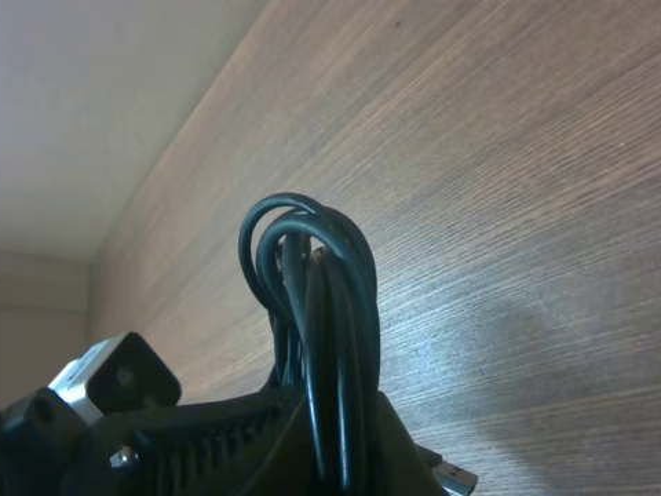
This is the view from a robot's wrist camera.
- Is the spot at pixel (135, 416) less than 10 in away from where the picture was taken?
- yes
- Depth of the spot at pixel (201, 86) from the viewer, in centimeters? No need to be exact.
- 60 cm
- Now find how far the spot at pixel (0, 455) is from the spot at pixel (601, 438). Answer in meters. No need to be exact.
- 0.22 m
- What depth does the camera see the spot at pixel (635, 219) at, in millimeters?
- 190 mm
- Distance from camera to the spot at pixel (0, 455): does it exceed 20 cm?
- no
